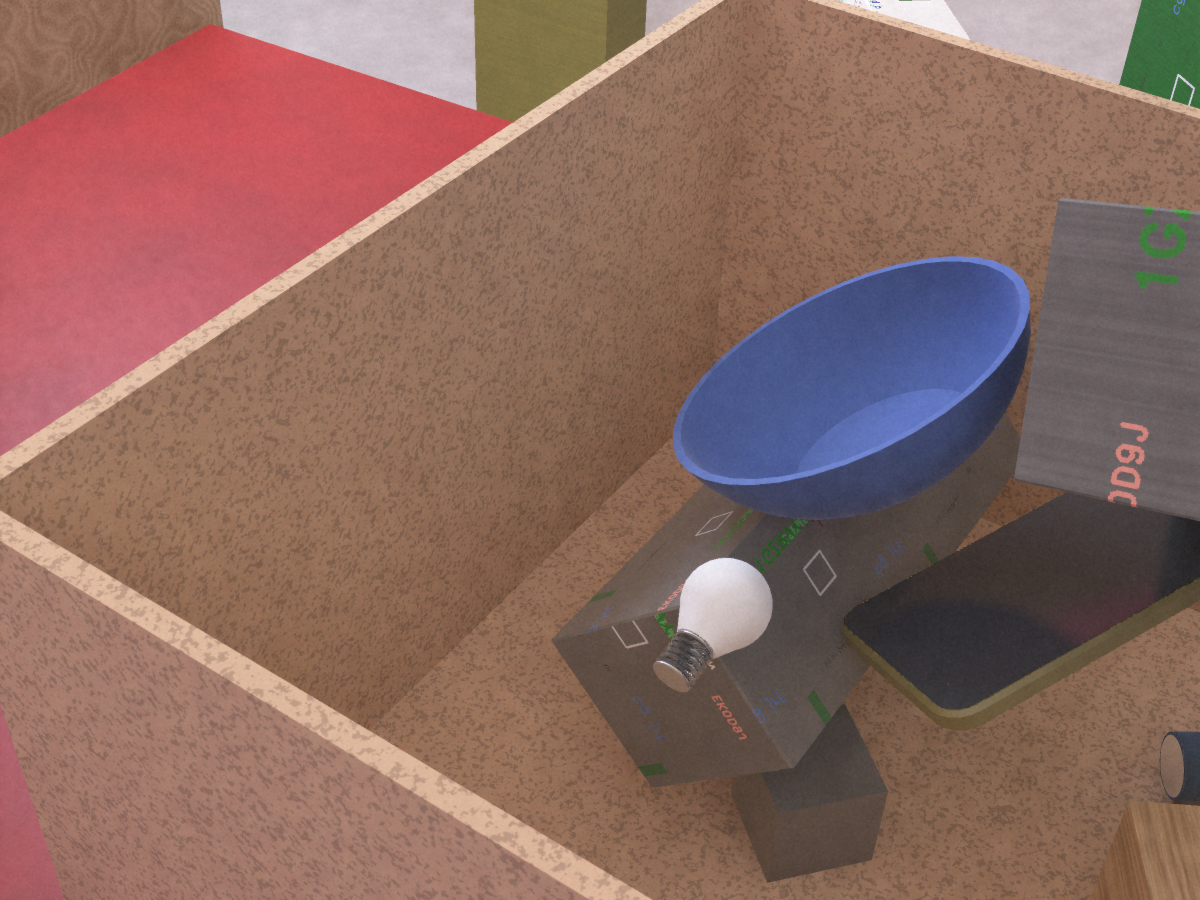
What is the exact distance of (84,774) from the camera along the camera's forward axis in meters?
0.435

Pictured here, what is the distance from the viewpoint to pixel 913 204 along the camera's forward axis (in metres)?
0.653

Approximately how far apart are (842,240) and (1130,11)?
7.229 ft

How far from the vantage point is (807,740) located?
52.3 cm

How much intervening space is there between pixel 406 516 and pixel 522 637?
0.104 metres

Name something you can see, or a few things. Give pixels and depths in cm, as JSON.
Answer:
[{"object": "bulb", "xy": [714, 619], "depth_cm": 48.1}, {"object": "cube", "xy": [815, 805], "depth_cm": 54.6}]

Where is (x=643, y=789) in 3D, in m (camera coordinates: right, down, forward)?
(0.017, 0.129, 0.600)

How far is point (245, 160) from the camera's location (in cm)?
95.1

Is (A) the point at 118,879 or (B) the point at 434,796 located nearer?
(B) the point at 434,796

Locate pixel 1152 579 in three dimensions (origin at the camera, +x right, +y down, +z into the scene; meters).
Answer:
(0.177, 0.041, 0.505)

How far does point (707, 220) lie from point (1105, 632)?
28.2cm

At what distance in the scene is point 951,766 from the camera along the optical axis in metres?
0.613

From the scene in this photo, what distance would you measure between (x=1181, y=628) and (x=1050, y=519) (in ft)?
0.520

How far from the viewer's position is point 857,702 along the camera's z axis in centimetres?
63.6

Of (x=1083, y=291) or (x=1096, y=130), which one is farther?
(x=1096, y=130)

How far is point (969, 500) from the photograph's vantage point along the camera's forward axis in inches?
24.11

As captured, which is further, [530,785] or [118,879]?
[530,785]

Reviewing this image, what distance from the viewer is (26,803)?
0.590 meters
